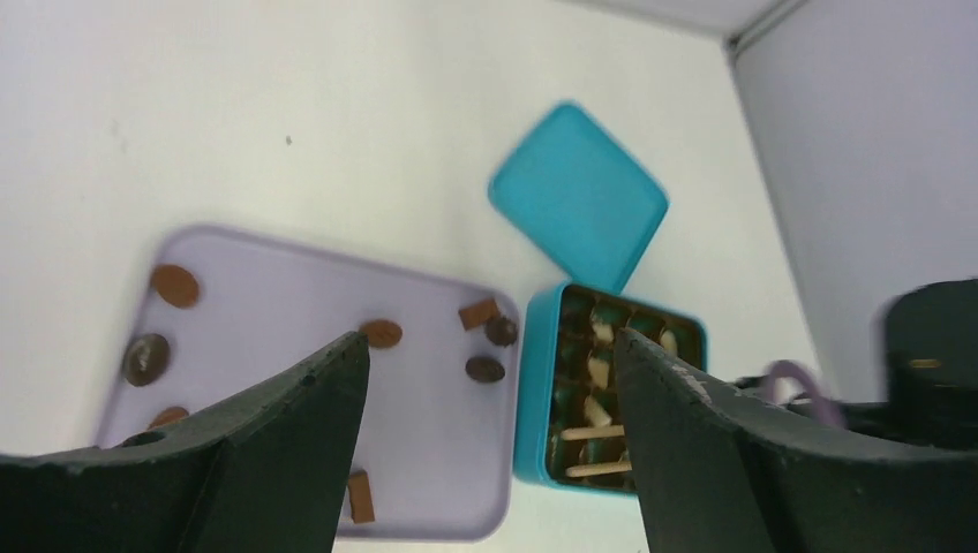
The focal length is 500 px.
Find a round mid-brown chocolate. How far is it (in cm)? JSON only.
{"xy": [483, 369], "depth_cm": 45.0}
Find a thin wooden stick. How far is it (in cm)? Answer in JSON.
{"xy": [572, 434], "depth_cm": 43.3}
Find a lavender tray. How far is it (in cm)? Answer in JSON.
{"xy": [290, 294], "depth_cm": 40.4}
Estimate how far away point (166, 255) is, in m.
0.37
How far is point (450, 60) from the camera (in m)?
0.54
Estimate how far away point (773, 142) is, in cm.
79.7
